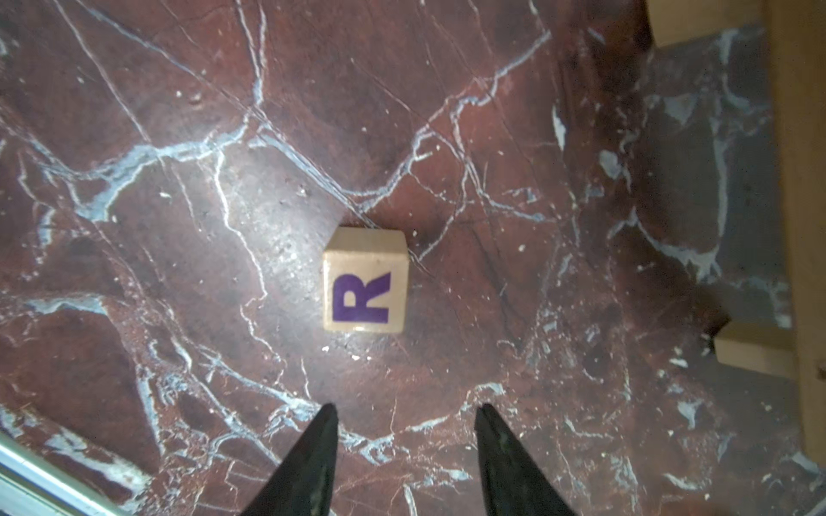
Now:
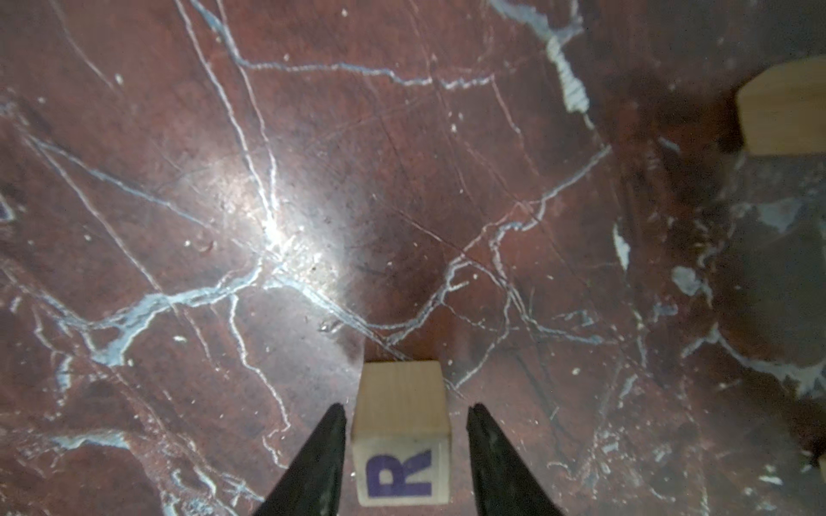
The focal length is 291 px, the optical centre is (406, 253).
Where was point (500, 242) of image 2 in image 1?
[460, 115]
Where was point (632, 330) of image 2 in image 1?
[568, 209]
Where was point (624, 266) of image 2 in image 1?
[561, 147]
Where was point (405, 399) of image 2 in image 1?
[372, 242]
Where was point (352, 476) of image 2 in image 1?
[324, 351]
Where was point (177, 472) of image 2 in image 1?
[154, 343]
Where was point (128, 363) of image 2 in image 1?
[112, 219]
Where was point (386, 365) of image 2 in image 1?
[357, 229]
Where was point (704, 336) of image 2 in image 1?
[625, 218]
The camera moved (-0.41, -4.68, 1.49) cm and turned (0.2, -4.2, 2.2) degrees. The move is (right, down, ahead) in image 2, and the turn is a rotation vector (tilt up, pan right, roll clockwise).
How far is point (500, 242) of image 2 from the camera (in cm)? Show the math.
Same point in image 1: (460, 115)
Lens distortion: small, but non-square pixels can throw off triangulation
Depth ≈ 9.6 cm
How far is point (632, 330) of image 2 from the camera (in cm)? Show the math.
Same point in image 1: (568, 209)
Lens distortion: small
With the camera's turn undone = (568, 209) rotated by (-0.2, 4.2, -2.2) degrees = (595, 201)
Shift in y = 201 − 330 = -129 px
Pixels from centre = 201 − 253 = -52 px
Depth = (focal length × move down − pixels from centre × move ahead) ÷ shift = (291 × (-4.68) − (-52) × 1.49) ÷ (-129) = (-1361.88 − (-77.48)) ÷ (-129) = -1284.4 ÷ (-129) = 10.0 cm
